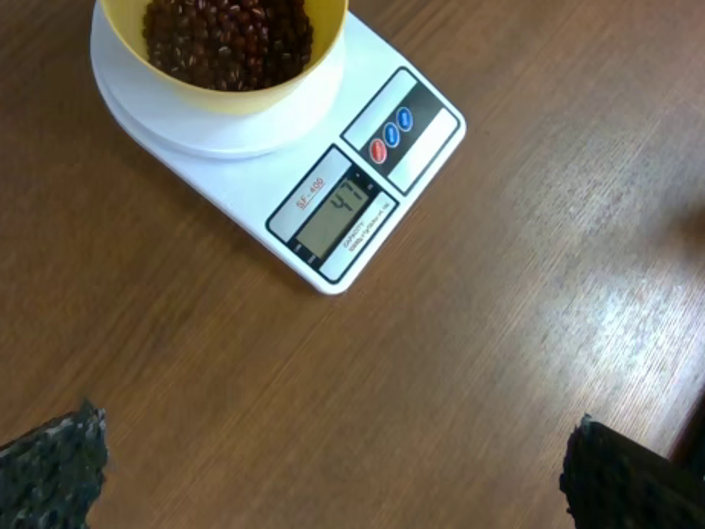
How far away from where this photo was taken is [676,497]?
69 millimetres

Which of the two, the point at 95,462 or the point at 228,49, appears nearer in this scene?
the point at 95,462

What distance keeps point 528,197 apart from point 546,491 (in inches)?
7.72

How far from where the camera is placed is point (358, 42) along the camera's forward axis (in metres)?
0.318

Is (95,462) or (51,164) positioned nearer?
(95,462)

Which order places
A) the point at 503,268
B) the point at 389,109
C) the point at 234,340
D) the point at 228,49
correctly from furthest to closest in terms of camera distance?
the point at 503,268
the point at 389,109
the point at 234,340
the point at 228,49

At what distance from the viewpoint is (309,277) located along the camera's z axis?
29.3 centimetres

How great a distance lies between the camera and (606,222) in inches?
14.28

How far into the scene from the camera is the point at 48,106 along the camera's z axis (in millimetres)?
294

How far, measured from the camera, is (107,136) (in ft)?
0.979

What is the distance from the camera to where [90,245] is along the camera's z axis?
0.938 ft

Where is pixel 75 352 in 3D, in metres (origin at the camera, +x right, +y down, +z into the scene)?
(-0.156, 0.050, 0.275)

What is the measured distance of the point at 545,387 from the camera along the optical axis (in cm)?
33.1

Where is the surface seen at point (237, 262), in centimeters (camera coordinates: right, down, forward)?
(-7.0, -0.1, 30.2)

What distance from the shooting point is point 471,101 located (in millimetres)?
356

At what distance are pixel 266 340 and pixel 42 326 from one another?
0.412 ft

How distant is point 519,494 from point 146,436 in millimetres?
231

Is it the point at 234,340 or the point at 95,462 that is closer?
the point at 95,462

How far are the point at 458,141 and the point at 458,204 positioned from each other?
1.64 inches

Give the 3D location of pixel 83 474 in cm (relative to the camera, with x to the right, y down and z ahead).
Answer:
(-4.8, 3.8, 8.7)

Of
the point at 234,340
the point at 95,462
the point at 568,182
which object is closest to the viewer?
the point at 95,462

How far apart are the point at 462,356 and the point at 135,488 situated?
0.684 feet

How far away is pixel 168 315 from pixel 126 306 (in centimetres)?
2.5
